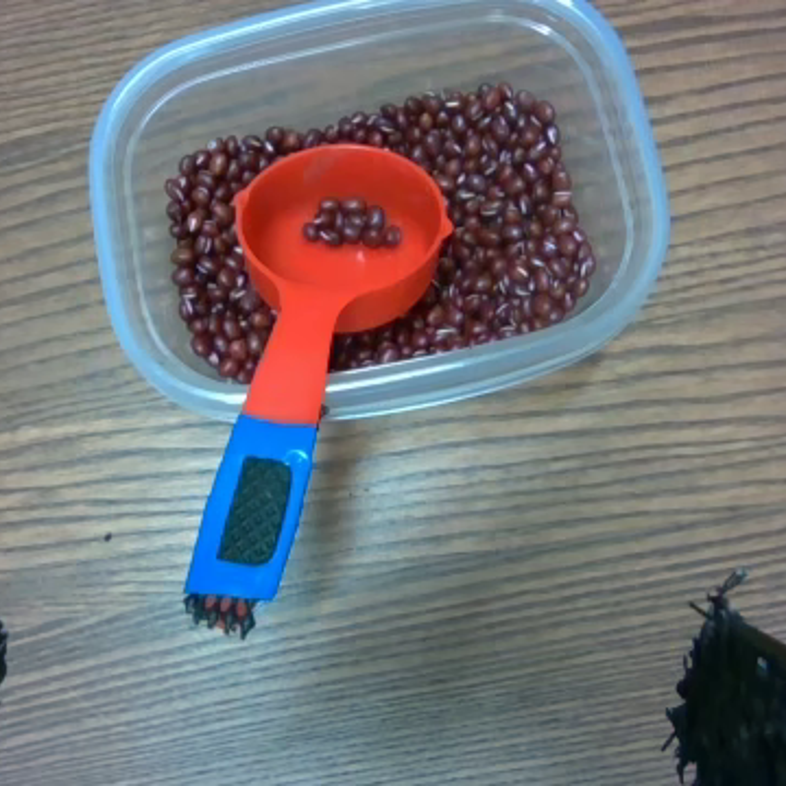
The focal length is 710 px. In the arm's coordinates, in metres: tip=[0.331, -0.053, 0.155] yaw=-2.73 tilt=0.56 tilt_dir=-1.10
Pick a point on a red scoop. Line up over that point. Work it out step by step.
Red scoop: at (337, 230)
Spot straight below the gripper: (368, 545)
Offset right in the image ~ -0.011 m
Offset up in the image ~ 0.107 m
Image right, in the arm's axes = (cos(yaw), sin(yaw)) = (cos(-2.73), sin(-2.73)) = (-0.916, -0.400)
Image up, in the arm's axes = (-sin(yaw), cos(yaw)) = (0.400, -0.916)
Move = offset right * image right + offset up * image up = -0.011 * (-0.916, -0.400) + 0.107 * (0.400, -0.916) = (0.053, -0.094) m
Goal = tip + move = (0.331, -0.053) + (0.053, -0.094) = (0.384, -0.147) m
Distance to move = sqrt(0.053**2 + (-0.094)**2) = 0.108 m
Lined up before moving (within 0.02 m)? 0.108 >= 0.02, so no
